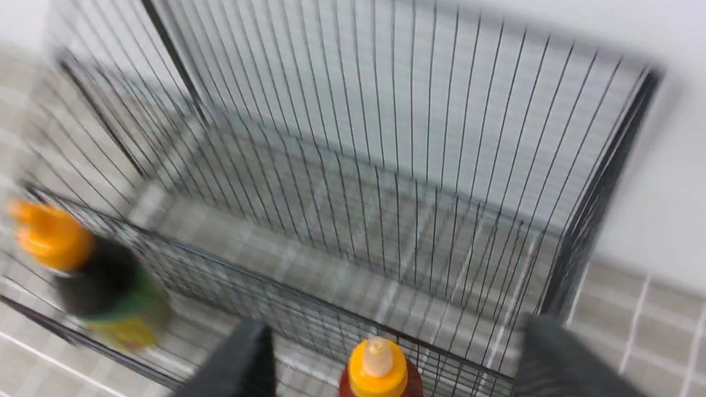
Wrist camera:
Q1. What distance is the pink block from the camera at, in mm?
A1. Pink block not found.

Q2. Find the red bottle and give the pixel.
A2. (380, 387)

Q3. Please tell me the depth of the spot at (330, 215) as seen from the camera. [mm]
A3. 624

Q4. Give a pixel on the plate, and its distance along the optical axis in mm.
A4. No plate in view.

